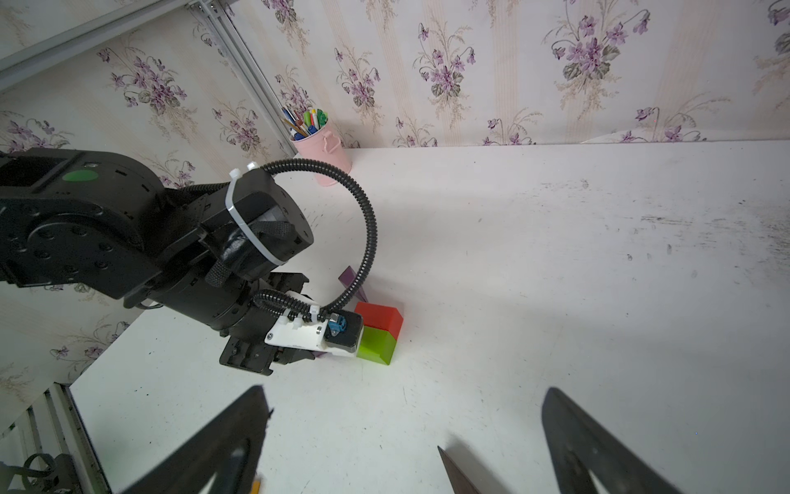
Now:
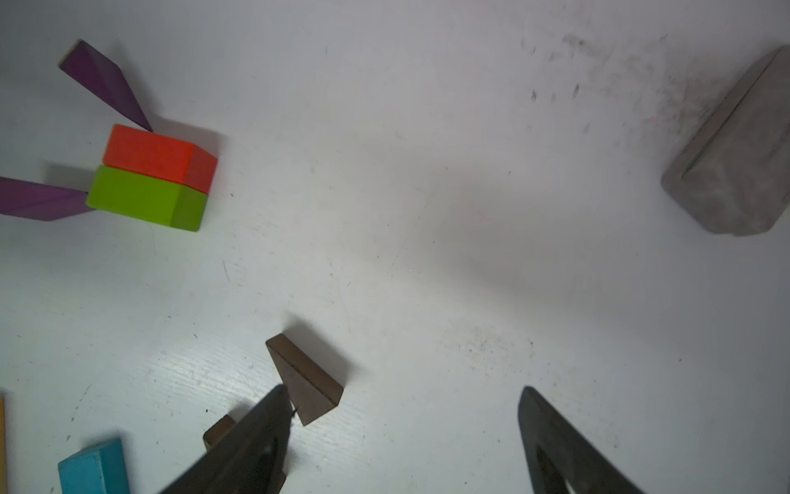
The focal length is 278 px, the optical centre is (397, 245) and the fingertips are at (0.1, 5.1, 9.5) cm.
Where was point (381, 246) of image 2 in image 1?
[521, 377]
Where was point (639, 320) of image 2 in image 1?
out of view
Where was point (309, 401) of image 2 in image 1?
out of view
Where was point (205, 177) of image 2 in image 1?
[397, 329]
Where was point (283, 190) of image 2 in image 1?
[443, 336]
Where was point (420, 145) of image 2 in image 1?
[540, 300]
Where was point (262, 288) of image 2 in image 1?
[429, 410]
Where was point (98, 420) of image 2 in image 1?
out of view
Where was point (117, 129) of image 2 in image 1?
[358, 304]
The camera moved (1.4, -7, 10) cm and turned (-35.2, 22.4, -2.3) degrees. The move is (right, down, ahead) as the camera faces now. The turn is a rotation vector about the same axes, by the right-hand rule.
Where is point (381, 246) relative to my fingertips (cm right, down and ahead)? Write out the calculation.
Same point in image 1: (521, 377)
Lens distortion: small, but non-square pixels can throw off triangulation
Depth by eye ~ 23.3 cm
Right of the camera = (x - centre x) * depth / focal length = (381 - 397) * 23.3 / 278 = -1.3 cm
Down from the camera = (y - centre y) * depth / focal length = (246 - 245) * 23.3 / 278 = 0.1 cm
Offset = (right, down, depth) - fingertips = (-1.3, 0.1, 23.3) - (0.1, 5.1, 9.5) = (-1.4, -5.0, 13.8) cm
Would the fingertips close on that exact spot? no
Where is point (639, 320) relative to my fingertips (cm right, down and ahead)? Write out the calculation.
Same point in image 1: out of view, so can't triangulate
Depth by eye ~ 23.7 cm
Right of the camera ~ 20.7 cm
Down from the camera ~ 6.0 cm
Offset = (right, down, depth) - fingertips = (20.7, 6.0, 23.7) - (0.1, 5.1, 9.5) = (20.6, 0.9, 14.2) cm
Would the fingertips close on that exact spot? no
